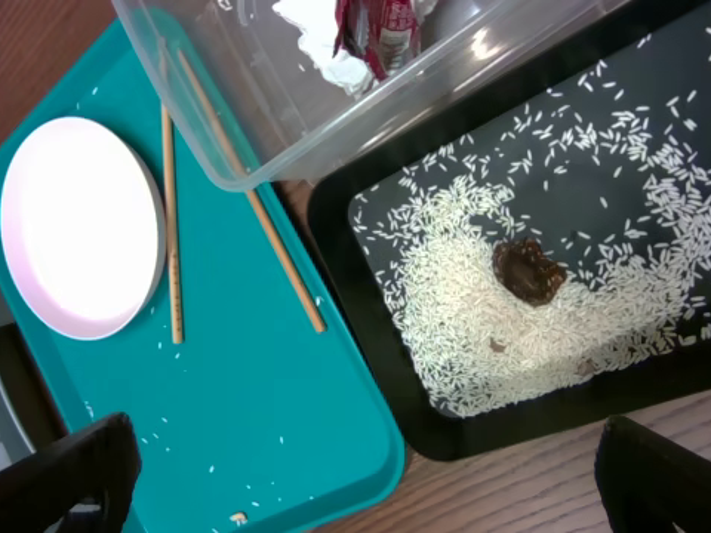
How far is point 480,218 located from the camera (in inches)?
11.73

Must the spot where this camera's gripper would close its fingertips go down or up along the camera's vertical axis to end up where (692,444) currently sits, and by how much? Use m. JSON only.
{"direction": "down", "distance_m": 0.068}

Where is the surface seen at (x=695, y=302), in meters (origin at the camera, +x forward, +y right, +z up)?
(0.259, 0.187, -0.020)

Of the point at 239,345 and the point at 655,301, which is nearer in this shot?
the point at 655,301

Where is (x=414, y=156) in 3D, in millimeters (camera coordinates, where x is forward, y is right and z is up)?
(306, 37, 70)

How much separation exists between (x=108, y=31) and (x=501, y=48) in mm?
303

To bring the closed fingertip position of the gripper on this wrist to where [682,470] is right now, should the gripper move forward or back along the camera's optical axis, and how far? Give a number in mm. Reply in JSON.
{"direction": "back", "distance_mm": 25}

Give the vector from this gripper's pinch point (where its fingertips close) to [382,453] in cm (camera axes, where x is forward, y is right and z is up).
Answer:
(24.6, 1.8, -9.9)

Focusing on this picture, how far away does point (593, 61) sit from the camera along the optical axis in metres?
0.263

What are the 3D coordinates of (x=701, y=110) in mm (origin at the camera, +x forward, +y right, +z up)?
(248, 183, 83)

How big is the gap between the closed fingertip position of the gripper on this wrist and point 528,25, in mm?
222

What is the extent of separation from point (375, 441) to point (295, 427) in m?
0.064

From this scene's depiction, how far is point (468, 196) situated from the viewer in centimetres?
29.9

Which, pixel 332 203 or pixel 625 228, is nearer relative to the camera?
pixel 625 228

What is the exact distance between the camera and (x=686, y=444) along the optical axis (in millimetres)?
270

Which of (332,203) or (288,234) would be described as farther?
(288,234)

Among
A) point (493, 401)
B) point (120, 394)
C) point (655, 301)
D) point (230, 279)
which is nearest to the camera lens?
point (655, 301)

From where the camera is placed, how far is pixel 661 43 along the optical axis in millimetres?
251

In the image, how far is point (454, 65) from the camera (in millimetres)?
232

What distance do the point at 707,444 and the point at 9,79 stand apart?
61.6 cm

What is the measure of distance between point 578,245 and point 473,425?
0.427 feet

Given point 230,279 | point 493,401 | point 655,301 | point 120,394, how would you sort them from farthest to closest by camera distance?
point 120,394
point 230,279
point 493,401
point 655,301

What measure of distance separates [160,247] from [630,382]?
0.337 m

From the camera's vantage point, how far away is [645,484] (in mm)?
78

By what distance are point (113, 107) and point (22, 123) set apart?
92mm

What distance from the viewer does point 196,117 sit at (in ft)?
0.856

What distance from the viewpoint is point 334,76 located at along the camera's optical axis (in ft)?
0.984
